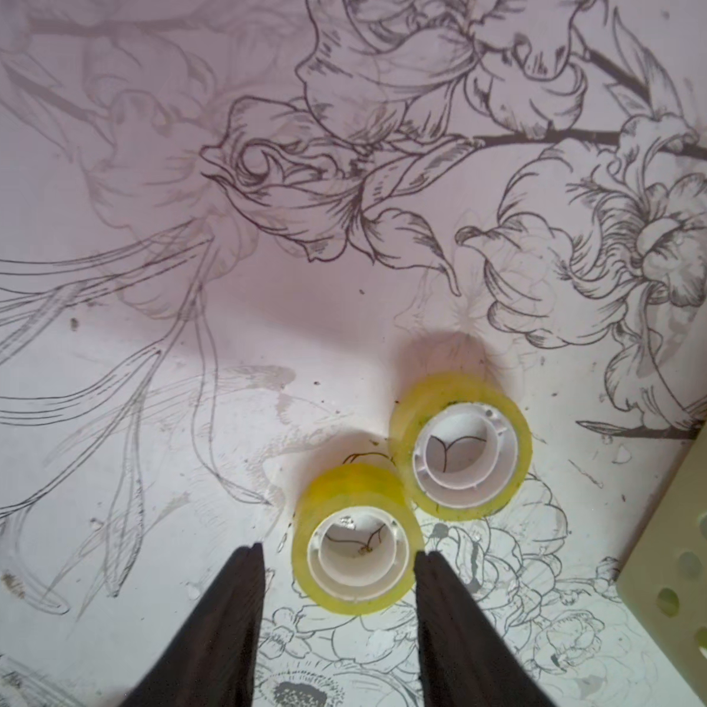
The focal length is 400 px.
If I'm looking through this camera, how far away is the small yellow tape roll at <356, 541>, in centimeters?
15.6cm.
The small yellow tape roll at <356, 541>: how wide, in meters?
0.045m.
